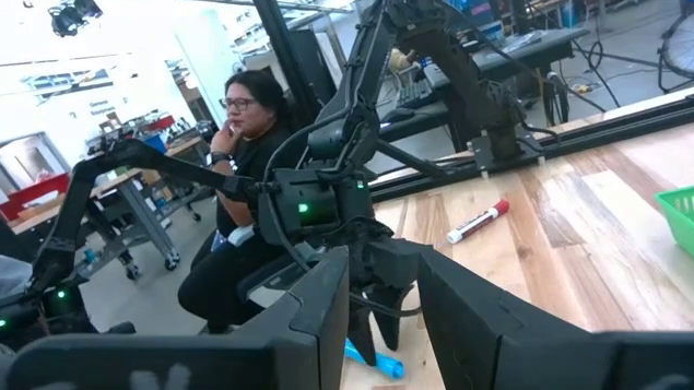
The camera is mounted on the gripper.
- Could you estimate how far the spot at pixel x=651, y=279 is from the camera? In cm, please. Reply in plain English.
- The camera sees the spot at pixel x=651, y=279 at a depth of 36.3 cm.
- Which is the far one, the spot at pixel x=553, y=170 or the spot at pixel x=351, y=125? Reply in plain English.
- Depth comparison of the spot at pixel x=553, y=170 and the spot at pixel x=351, y=125: the farther is the spot at pixel x=553, y=170.
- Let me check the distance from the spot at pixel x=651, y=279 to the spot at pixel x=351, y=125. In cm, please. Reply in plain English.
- The distance from the spot at pixel x=651, y=279 to the spot at pixel x=351, y=125 is 35.8 cm.
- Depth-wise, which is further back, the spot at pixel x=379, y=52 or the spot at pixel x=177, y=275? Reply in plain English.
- In this photo, of the spot at pixel x=379, y=52 and the spot at pixel x=177, y=275, the more distant one is the spot at pixel x=177, y=275.
